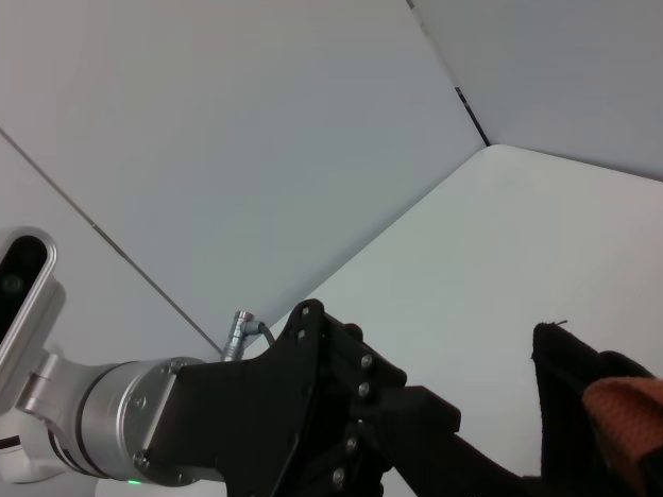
the surface at (234,195) range from camera (meters) ... 0.696
the surface at (412,238) depth (meters) ... 0.701
camera proximity the surface at (429,424) vs the surface at (302,136) ... surface at (429,424)
measured depth of the surface at (188,372) (meters) ... 0.272
farther object (the surface at (1,39) | the surface at (425,473)) ... surface at (1,39)
